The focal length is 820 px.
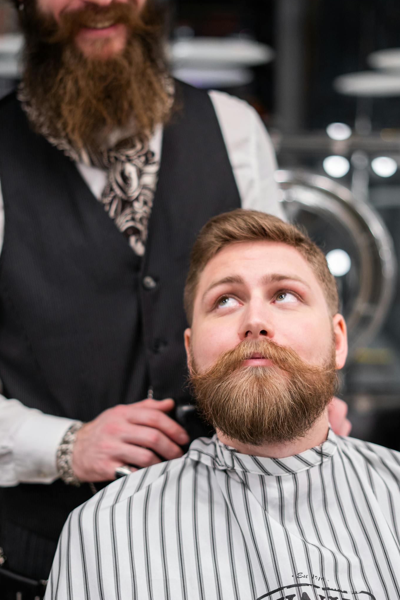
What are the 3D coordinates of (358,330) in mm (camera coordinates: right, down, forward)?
(732, 140, 3782)

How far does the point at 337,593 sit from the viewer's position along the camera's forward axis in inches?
52.5

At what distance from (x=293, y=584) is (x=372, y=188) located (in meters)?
2.96

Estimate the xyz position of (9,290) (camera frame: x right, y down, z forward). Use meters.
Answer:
(-0.40, -0.02, 1.74)

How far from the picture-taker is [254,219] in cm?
151

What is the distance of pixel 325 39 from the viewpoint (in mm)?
4564

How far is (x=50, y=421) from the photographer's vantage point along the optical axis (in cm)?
164

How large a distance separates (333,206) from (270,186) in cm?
184

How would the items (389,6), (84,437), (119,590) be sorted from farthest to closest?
(389,6) → (84,437) → (119,590)

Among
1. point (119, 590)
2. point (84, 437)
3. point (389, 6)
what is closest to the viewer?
point (119, 590)

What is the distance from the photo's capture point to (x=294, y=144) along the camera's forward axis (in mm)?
3347

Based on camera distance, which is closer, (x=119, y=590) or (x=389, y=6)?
(x=119, y=590)

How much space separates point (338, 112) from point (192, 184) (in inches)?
110

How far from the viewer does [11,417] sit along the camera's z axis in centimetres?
165

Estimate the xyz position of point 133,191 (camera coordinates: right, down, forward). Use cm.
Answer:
(-14, -24, 180)

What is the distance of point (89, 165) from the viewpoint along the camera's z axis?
6.00ft

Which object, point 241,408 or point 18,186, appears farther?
point 18,186

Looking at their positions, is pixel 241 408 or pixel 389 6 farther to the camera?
pixel 389 6

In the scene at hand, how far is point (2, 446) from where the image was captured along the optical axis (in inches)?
64.8

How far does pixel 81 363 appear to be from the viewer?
5.73 ft

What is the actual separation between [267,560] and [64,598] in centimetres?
33

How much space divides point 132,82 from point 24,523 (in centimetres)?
99

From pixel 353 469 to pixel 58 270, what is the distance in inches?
28.5
